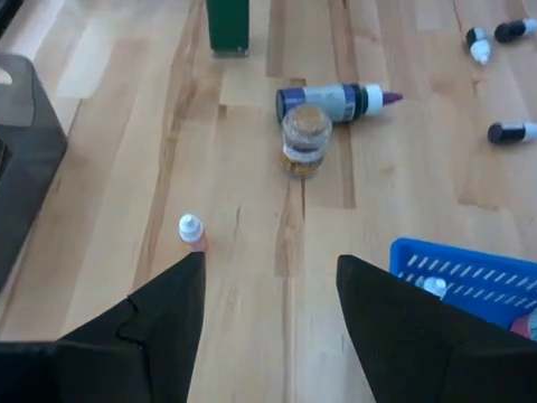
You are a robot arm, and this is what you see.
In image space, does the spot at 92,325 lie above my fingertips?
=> no
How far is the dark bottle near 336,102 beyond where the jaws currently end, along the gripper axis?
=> approximately 24.4 centimeters
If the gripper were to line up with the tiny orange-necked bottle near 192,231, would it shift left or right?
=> left
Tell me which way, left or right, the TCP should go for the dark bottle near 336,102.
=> right
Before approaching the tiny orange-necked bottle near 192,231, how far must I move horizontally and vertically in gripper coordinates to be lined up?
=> left by 4.4 centimeters, down by 5.1 centimeters
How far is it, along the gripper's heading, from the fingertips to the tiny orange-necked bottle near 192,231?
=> approximately 14.2 centimeters
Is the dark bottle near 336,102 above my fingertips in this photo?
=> yes
